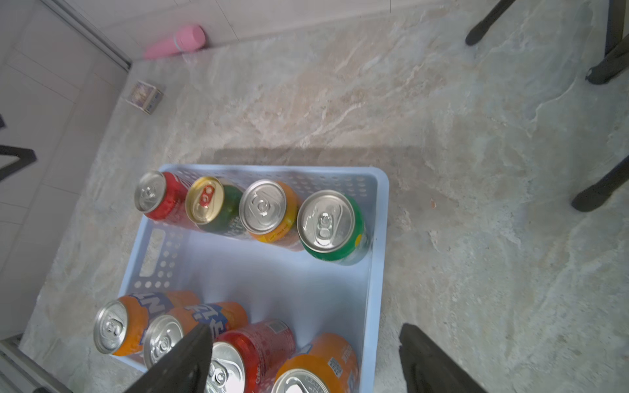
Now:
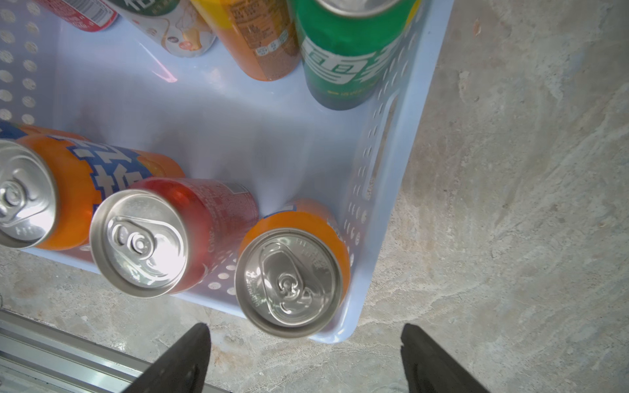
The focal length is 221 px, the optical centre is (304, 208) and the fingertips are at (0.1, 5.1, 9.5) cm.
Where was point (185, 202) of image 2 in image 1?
[245, 347]
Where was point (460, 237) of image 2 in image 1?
[474, 370]
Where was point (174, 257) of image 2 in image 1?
[237, 386]
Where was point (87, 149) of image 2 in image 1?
[199, 313]
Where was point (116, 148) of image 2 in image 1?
[210, 306]
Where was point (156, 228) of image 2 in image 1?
[229, 366]
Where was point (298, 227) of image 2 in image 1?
[307, 368]
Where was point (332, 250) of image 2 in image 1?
[327, 386]
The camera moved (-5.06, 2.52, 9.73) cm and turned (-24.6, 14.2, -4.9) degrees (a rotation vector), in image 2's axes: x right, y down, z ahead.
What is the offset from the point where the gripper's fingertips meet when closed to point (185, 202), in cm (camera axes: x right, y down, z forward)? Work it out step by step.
Same point in image 1: (245, 347)
Lens distortion: small, but non-square pixels can throw off triangulation
Estimated depth ≈ 12.2 cm
Right of the camera = (x - centre x) · depth / focal length = (185 - 304) · 12.2 / 221 = -6.6 cm
Down from the camera = (y - centre y) · depth / focal length = (202 - 208) · 12.2 / 221 = -0.3 cm
From the fingertips = (right, down, depth) - fingertips = (-6.6, -0.3, 12.2) - (0.1, 5.1, 9.5) = (-6.7, -5.4, 2.7) cm
Between the fingers? no
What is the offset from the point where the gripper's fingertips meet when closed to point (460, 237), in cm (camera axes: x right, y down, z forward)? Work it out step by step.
Same point in image 1: (474, 370)
Lens distortion: small
With the camera's turn undone = (474, 370) rotated by (24.6, -14.2, 4.9) degrees = (373, 251)
Parallax in x = 373 - 460 = -87 px
Pixels from centre = 373 - 304 = 69 px
Depth = (focal length · move right - pixels from centre · move ahead) / parallax = (221 · (-5.06) - 69 · 9.73) / (-87) = (-1118.26 - 671.37) / (-87) = -1789.63 / (-87) = 20.6 cm
Right of the camera = (x - centre x) · depth / focal length = (460 - 304) · 20.6 / 221 = 14.5 cm
Down from the camera = (y - centre y) · depth / focal length = (237 - 208) · 20.6 / 221 = 2.7 cm
From the fingertips = (right, down, depth) - fingertips = (14.5, 2.7, 20.6) - (0.1, 5.1, 9.5) = (14.4, -2.4, 11.1) cm
Between the fingers? no
